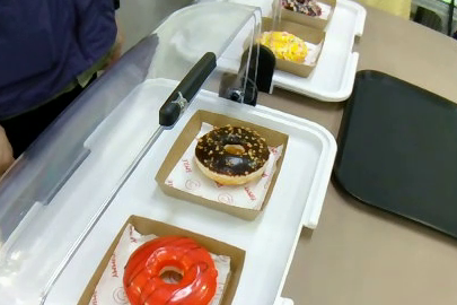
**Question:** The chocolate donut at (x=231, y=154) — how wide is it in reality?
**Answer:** Probably around 9.2 centimeters.

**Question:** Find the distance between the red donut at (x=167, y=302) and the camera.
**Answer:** Somewhere near 36.7 centimeters.

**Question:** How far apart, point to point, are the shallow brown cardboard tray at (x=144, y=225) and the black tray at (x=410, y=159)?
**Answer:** I get 41.0 centimeters.

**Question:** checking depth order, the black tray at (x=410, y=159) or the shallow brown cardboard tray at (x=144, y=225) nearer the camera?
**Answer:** Pretty sure it's the shallow brown cardboard tray.

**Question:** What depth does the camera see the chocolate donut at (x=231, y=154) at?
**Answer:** The depth is 50.4 centimeters.

